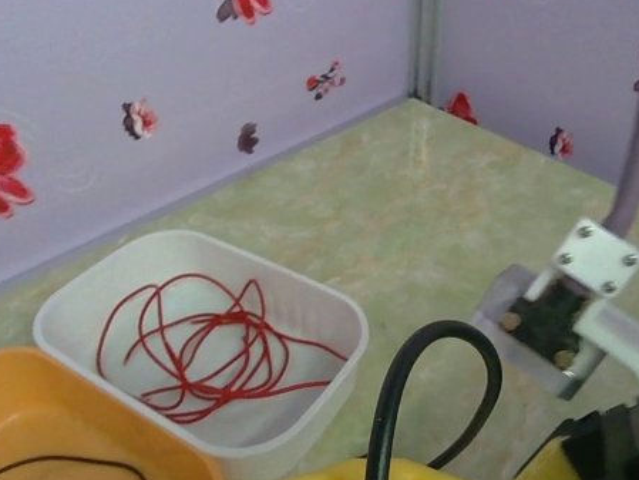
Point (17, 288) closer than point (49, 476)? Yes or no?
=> No.
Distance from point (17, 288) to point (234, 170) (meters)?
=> 0.286 m.
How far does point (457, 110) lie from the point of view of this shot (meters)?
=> 0.874 m.
